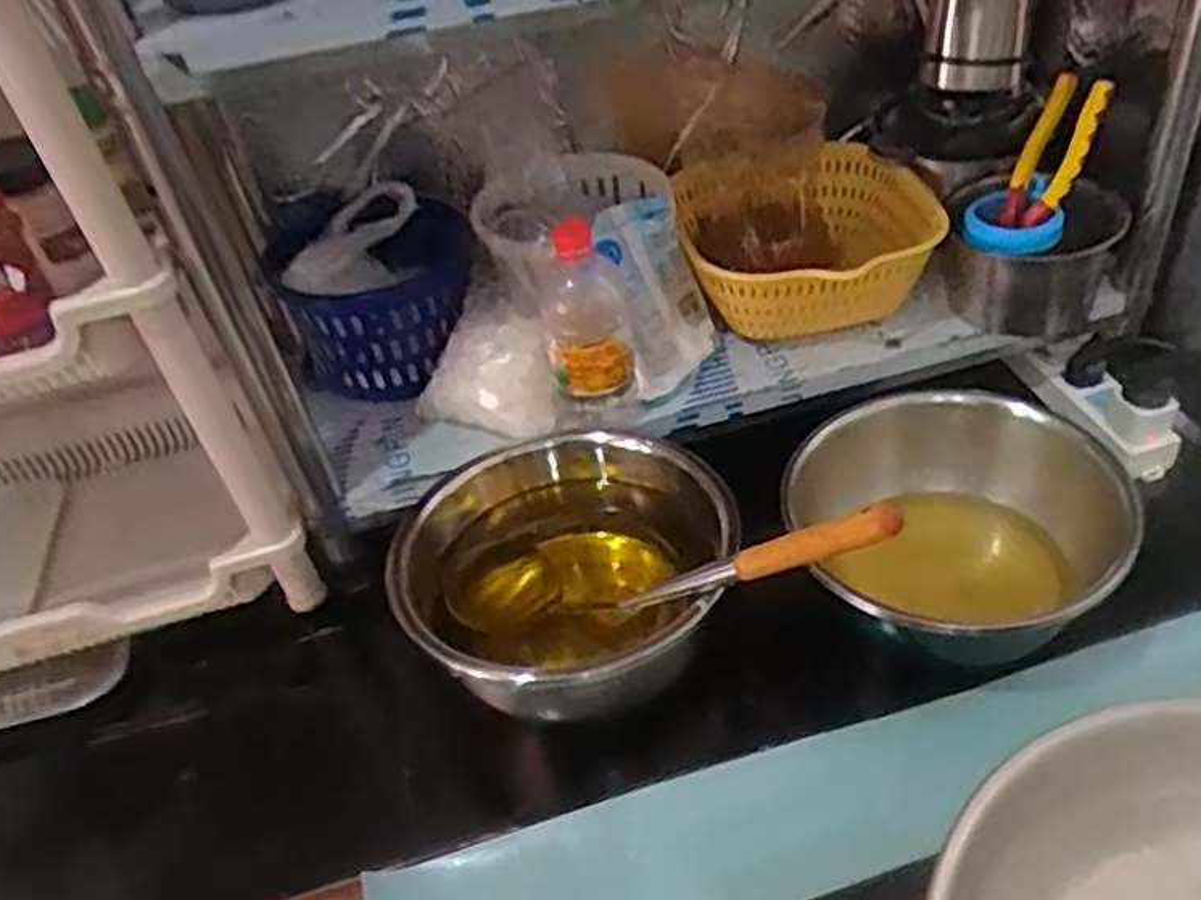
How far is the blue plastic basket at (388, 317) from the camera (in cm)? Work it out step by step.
Opposite edges: (262, 265), (473, 265)
True span ≈ 19.2 cm
Span in pixels = 473 − 262 = 211 px
Focal length ≈ 1000 px
Distance from the camera = focal length × true span / span in pixels = 1000 × 19.2 / 211 = 91.0 cm
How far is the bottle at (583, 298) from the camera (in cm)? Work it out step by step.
Opposite edges: (566, 217), (602, 400)
True span ≈ 14.7 cm
Span in pixels = √((602 − 566)² + (400 − 217)²) = 187 px
Distance from the camera = focal length × true span / span in pixels = 1000 × 14.7 / 187 = 78.6 cm
